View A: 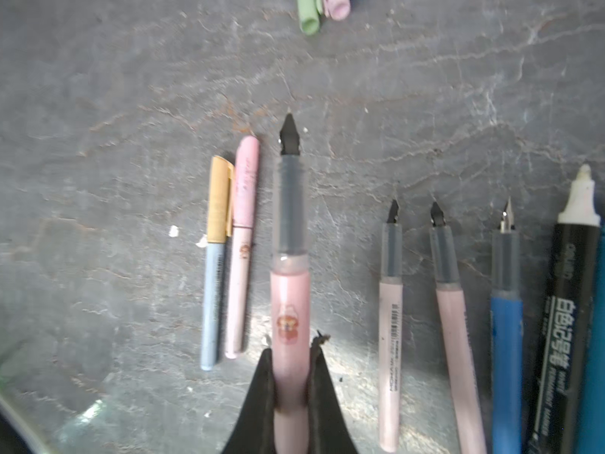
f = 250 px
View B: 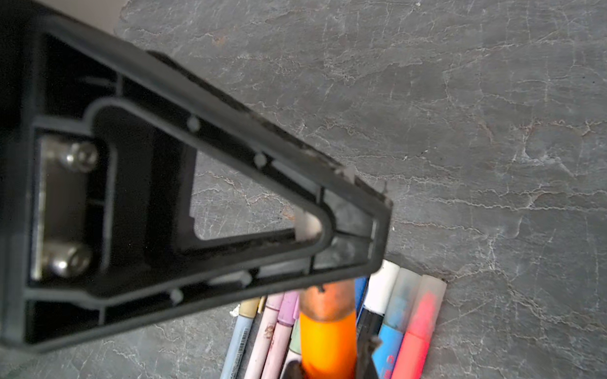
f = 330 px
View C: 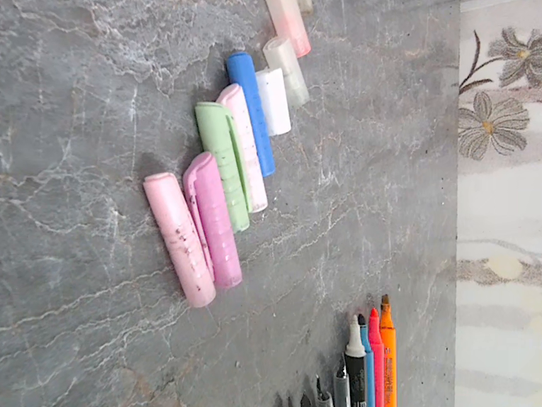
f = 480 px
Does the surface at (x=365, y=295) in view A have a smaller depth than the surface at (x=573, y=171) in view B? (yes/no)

yes

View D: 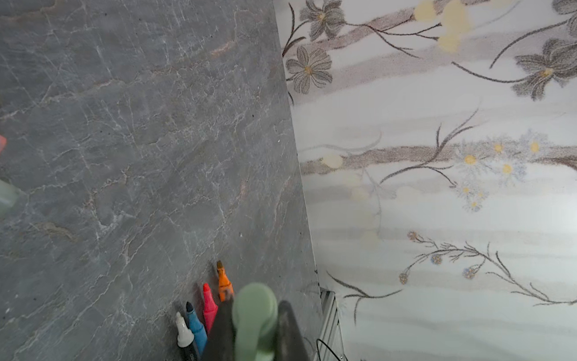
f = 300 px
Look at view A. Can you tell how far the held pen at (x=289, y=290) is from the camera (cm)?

8.0 cm

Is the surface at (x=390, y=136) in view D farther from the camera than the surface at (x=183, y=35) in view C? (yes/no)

yes

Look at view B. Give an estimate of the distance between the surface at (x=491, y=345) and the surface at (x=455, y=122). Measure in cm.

14.4 cm

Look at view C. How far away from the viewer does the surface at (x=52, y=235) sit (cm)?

14.6 cm

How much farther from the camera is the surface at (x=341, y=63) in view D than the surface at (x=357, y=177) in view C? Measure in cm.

26.4 cm

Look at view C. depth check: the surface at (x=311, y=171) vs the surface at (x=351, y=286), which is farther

the surface at (x=351, y=286)

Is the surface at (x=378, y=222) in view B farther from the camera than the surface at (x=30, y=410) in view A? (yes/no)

no

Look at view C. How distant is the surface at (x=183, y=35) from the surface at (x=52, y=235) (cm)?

10.2 cm

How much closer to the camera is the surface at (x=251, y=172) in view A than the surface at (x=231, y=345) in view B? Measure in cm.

7.9 cm

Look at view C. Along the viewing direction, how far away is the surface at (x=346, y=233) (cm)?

36.2 cm

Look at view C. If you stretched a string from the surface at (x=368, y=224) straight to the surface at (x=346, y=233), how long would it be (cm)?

4.7 cm

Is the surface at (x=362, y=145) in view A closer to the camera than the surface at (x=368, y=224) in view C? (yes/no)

yes

